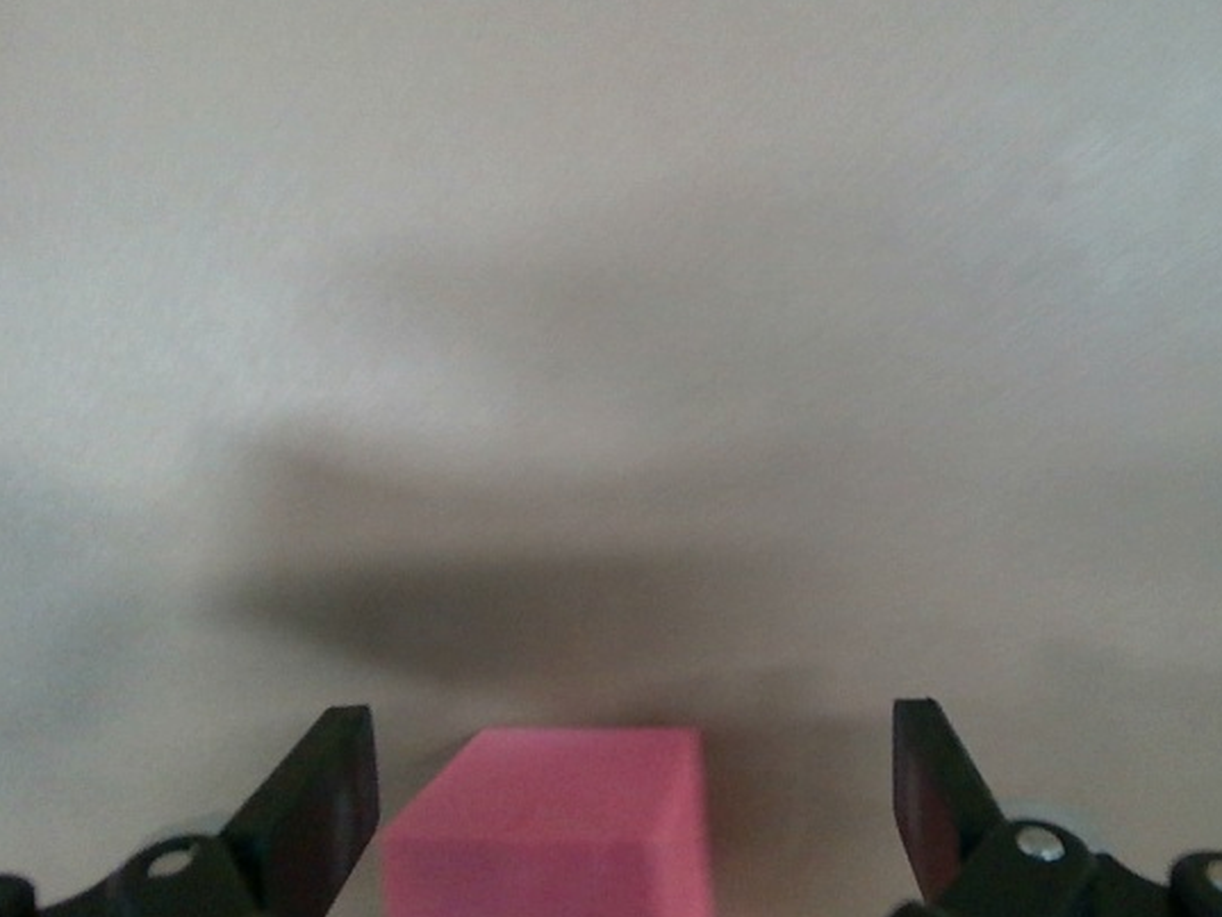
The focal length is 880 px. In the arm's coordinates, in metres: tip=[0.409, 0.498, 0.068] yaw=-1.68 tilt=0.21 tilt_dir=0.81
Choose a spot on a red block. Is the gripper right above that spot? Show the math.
Red block: pixel (549, 829)
Where the gripper would land: (699, 618)
Gap right in the picture ≈ -0.017 m
Gap up in the picture ≈ -0.022 m
Picture right, in the arm's axes = (cos(yaw), sin(yaw)) = (cos(-1.68), sin(-1.68)) = (-0.109, -0.994)
Picture up, in the arm's axes = (-sin(yaw), cos(yaw)) = (0.994, -0.109)
Move = gap right · picture right + gap up · picture up = -0.017 · (-0.109, -0.994) + (-0.022) · (0.994, -0.109) = (-0.020, 0.019) m
Target = tip + move = (0.409, 0.498) + (-0.020, 0.019) = (0.389, 0.517) m
Distance to move = √((-0.020)² + 0.019²) = 0.028 m
Lined up (within 0.02 m)? 0.028 ≥ 0.02, so no
